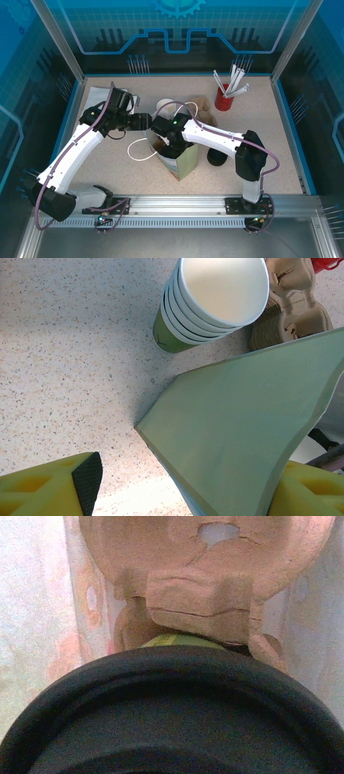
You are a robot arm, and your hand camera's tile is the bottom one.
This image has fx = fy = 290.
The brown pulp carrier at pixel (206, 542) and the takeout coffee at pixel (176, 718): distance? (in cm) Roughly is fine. Looks like 12 cm.
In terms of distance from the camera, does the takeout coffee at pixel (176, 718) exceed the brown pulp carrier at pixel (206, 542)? no
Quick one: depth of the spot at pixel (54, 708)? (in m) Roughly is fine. Approximately 0.06 m.
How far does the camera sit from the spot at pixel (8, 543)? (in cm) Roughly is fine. 16 cm, roughly.
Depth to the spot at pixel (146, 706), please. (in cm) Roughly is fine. I'd estimate 6 cm.
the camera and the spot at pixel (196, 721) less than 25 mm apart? no
